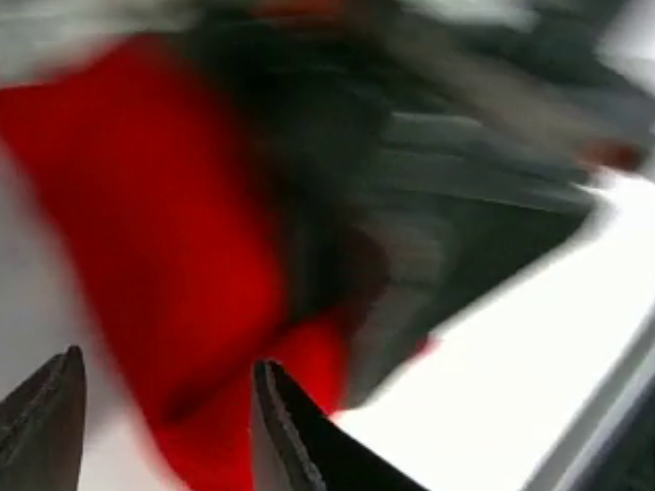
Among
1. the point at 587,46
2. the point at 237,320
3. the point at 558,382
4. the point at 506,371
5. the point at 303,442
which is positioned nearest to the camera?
the point at 303,442

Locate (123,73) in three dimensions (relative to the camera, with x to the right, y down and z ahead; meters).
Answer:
(-0.046, -0.039, 0.179)

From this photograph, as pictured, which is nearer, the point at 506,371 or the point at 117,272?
the point at 117,272

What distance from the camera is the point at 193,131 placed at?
18.9 centimetres

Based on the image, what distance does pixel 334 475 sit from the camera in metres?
0.091

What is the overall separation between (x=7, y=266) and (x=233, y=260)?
0.054m

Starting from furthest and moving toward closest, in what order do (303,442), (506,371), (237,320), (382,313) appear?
(506,371) > (237,320) > (382,313) > (303,442)

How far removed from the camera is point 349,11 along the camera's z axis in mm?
114

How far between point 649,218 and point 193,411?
0.262 meters

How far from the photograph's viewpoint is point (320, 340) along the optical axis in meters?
0.204

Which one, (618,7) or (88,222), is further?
(88,222)

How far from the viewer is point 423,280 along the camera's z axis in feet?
0.577

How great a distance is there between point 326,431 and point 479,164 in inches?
2.17

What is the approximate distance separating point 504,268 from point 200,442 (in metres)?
0.081

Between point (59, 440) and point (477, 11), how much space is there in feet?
0.279

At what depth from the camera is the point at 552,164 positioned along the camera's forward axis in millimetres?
154

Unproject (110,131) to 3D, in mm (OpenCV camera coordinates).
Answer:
(-49, -26, 180)

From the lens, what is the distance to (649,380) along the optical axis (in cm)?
37.5

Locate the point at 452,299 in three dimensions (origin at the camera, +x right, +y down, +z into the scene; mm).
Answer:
(28, 12, 192)

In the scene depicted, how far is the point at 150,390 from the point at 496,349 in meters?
0.153

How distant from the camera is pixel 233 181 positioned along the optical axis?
19.5cm

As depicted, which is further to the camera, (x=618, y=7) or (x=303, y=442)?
(x=618, y=7)

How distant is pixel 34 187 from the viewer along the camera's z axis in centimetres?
17.5
